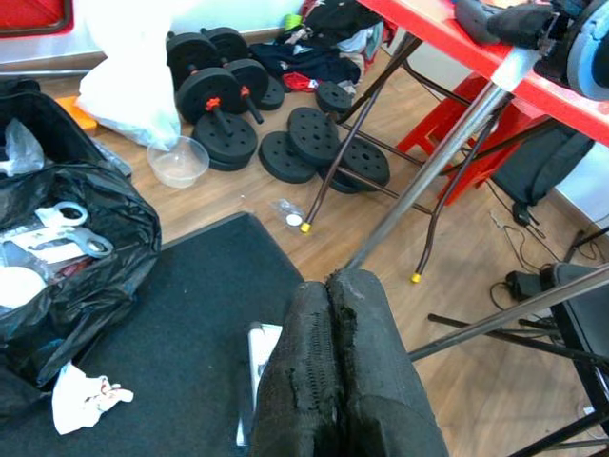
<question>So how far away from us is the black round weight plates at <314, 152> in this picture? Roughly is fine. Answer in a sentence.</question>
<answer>In camera coordinates, the black round weight plates at <314, 152> have a depth of 1231 mm.</answer>
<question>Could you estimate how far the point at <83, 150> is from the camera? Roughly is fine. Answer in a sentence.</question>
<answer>The estimated depth of the point at <83, 150> from the camera is 704 mm.</answer>
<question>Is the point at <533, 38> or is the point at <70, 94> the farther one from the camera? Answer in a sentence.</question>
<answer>Comparing the point at <70, 94> and the point at <533, 38>, the more distant object is the point at <70, 94>.</answer>
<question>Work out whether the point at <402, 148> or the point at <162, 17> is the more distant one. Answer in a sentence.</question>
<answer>Between the point at <402, 148> and the point at <162, 17>, the more distant from the lens is the point at <402, 148>.</answer>
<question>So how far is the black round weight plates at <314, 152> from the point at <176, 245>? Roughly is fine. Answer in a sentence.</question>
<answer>Going straight from the black round weight plates at <314, 152> to the point at <176, 245> covers 536 mm.</answer>
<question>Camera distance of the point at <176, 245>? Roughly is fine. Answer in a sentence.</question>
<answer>In camera coordinates, the point at <176, 245> has a depth of 922 mm.</answer>
